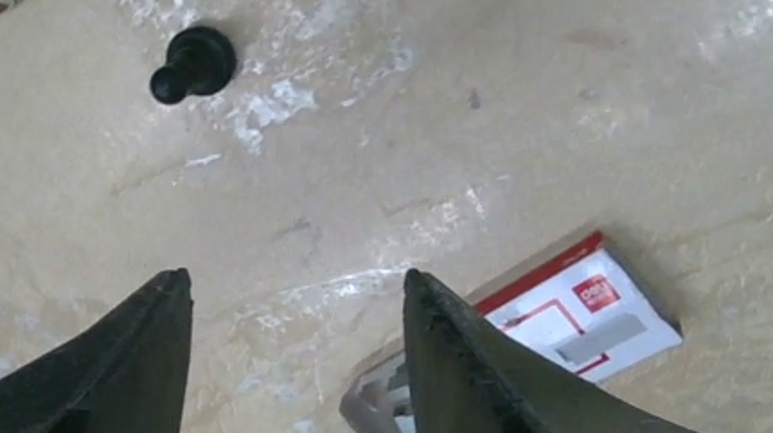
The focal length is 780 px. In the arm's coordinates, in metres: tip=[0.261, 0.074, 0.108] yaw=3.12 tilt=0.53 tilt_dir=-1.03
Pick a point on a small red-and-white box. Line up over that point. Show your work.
Small red-and-white box: pixel (574, 309)
Going straight down, the gripper lands at: (393, 165)
Offset right in the picture ≈ 0.058 m
Offset up in the picture ≈ -0.037 m
Picture right, in the arm's axes = (cos(yaw), sin(yaw)) = (cos(3.12), sin(3.12)) = (-1.000, 0.022)
Picture up, in the arm's axes = (-sin(yaw), cos(yaw)) = (-0.022, -1.000)
Move = offset right * picture right + offset up * picture up = 0.058 * (-1.000, 0.022) + (-0.037) * (-0.022, -1.000) = (-0.057, 0.038) m
Target = tip + move = (0.261, 0.074) + (-0.057, 0.038) = (0.204, 0.112) m
Distance to move = sqrt((-0.057)^2 + 0.038^2) = 0.069 m
Lined up before the move (within 0.02 m)? 0.069 >= 0.02, so no
